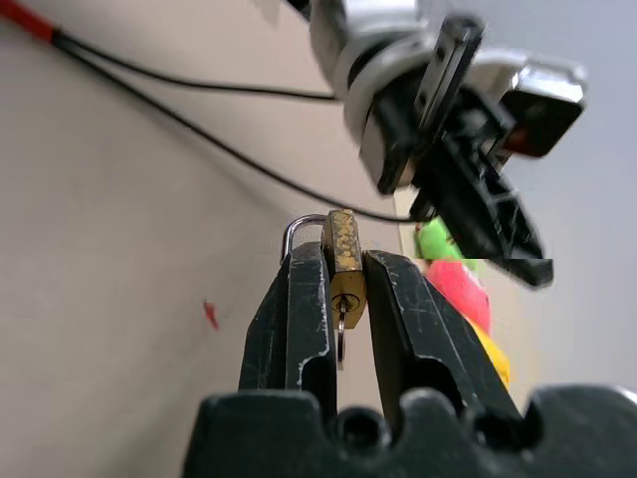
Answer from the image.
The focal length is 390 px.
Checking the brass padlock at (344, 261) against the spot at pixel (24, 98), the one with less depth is the brass padlock at (344, 261).
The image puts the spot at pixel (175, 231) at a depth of 22.1 centimeters.
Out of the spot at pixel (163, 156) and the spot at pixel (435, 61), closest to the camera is the spot at pixel (435, 61).
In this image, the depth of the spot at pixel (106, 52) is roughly 24.3 centimeters.
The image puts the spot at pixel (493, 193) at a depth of 16.0 centimeters.
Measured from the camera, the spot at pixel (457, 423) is 5.6 centimeters away.
